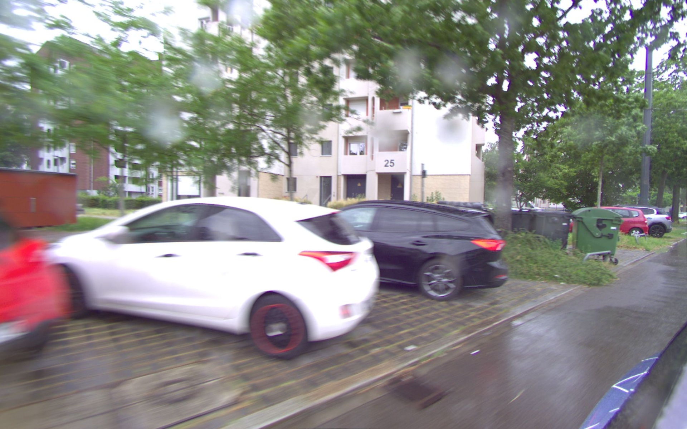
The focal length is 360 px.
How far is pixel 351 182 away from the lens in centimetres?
2607

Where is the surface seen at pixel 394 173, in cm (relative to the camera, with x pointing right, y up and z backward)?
(392, 250, -2501)

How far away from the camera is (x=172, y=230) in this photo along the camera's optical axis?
372 centimetres

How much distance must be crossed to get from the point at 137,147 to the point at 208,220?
10.7 metres

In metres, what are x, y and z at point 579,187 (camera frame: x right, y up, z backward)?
(22.29, 2.02, -32.86)

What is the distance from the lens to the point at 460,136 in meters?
23.3

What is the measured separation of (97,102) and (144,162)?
26.9 ft

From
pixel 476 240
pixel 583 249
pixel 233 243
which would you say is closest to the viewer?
pixel 233 243

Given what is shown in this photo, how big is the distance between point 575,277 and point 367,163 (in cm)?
1842

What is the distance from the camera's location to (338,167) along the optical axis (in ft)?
85.9

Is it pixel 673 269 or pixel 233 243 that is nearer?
pixel 233 243

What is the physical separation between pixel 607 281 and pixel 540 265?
1203mm

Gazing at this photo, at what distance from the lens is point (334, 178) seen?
26.2 m

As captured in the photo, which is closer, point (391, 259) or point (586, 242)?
point (391, 259)

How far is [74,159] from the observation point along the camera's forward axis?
6107 centimetres

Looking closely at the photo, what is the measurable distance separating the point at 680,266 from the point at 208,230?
1155 centimetres

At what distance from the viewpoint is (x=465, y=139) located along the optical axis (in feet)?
76.2

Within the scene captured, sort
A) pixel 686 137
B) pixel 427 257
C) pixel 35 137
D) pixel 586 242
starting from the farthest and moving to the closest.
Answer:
pixel 686 137, pixel 586 242, pixel 35 137, pixel 427 257

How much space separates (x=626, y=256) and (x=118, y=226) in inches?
501

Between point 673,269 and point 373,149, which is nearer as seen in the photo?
point 673,269

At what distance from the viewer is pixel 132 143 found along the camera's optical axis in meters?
12.3

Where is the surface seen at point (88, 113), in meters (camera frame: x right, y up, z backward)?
(-6.13, 2.28, -8.70)

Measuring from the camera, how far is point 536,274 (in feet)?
23.7
